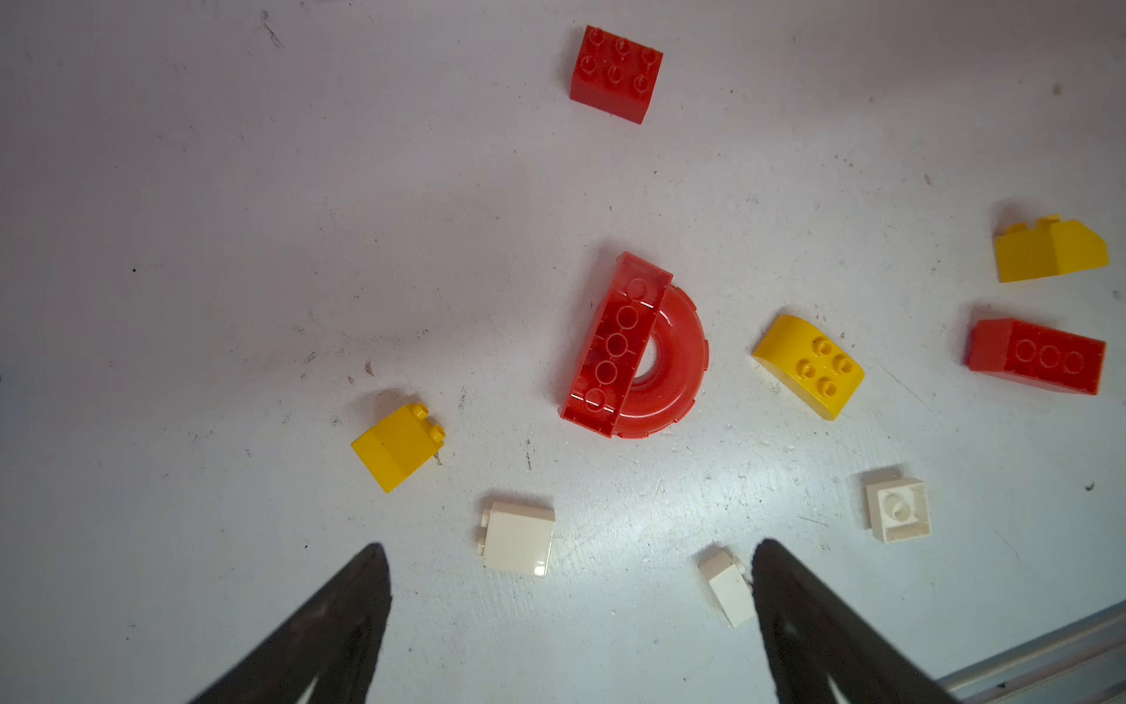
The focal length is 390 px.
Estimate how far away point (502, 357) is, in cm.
24.3
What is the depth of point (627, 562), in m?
0.24
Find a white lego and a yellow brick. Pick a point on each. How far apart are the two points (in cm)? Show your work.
White lego: at (514, 546), depth ≈ 22.7 cm
Yellow brick: at (811, 365), depth ≈ 23.0 cm
Difference in the image plane ≈ 19.9 cm
Depth difference = 23.0 - 22.7 = 0.3 cm
Total distance = sqrt(difference in the image plane^2 + depth difference^2) = sqrt(19.9^2 + 0.3^2) = 19.9 cm
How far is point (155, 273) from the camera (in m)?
0.23
